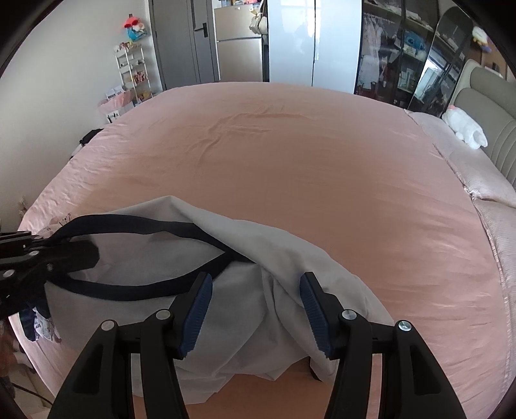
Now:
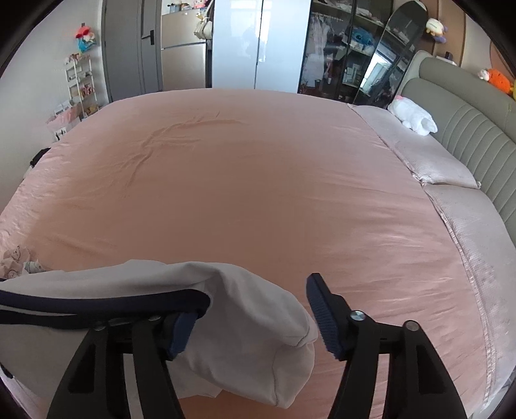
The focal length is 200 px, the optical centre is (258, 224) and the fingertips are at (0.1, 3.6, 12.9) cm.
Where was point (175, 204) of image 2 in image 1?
[246, 188]
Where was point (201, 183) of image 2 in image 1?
[272, 171]
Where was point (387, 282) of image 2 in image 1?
[437, 287]
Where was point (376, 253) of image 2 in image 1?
[430, 258]
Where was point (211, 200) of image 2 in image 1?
[282, 188]
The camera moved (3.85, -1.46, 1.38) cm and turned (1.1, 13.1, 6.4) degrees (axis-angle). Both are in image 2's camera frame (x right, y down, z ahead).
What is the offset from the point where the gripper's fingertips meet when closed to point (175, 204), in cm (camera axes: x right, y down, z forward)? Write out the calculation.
In image 1: (246, 188)
Lens distortion: too large to triangulate
Estimated depth: about 31.3 cm
Right of the camera: about -14.0 cm
Down from the camera: about -3.4 cm
From the fingertips = (right, down, depth) - fingertips = (-14.0, -3.4, 31.3) - (0.1, 3.6, 12.9) = (-14.1, -7.0, 18.4) cm
Would the fingertips close on that exact spot? no
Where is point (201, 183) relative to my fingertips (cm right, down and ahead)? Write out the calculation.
In image 1: (272, 171)
Lens distortion: too large to triangulate
Estimated depth: about 35.1 cm
Right of the camera: about -10.5 cm
Down from the camera: about -7.6 cm
From the fingertips = (right, down, depth) - fingertips = (-10.5, -7.6, 35.1) - (0.1, 3.6, 12.9) = (-10.6, -11.2, 22.2) cm
Would the fingertips close on that exact spot? no
